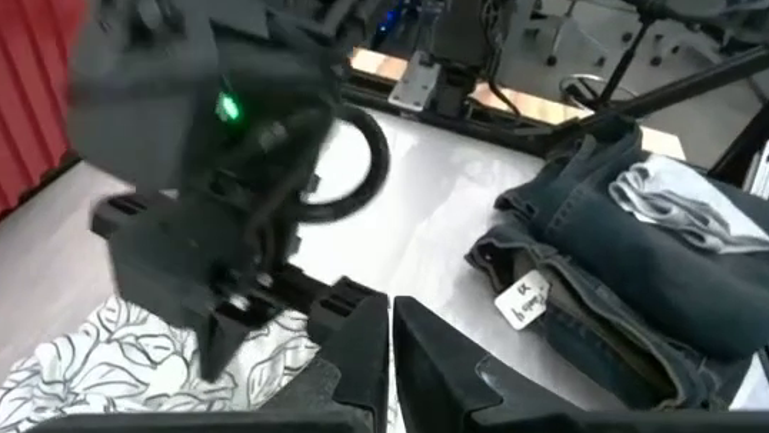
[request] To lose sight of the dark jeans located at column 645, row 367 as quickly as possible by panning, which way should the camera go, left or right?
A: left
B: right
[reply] A
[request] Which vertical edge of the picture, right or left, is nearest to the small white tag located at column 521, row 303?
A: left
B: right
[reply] B
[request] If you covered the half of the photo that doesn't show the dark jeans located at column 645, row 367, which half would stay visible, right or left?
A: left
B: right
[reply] B
